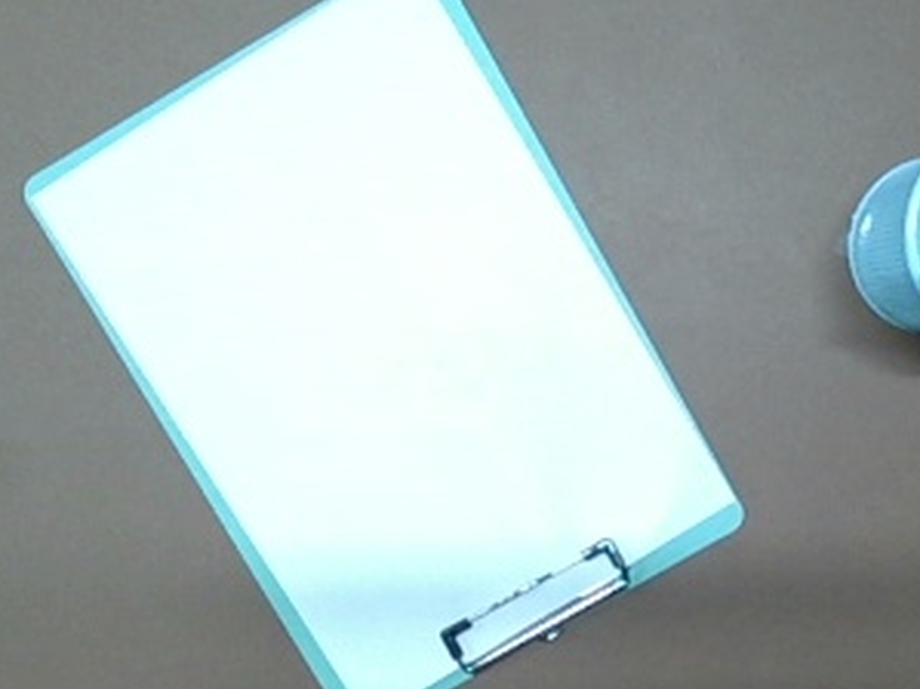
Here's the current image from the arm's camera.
<question>Before I do anything, I need to know how wide the clipboard at <333, 253> is. Write numbers in words.</question>
<answer>twenty-two centimetres</answer>
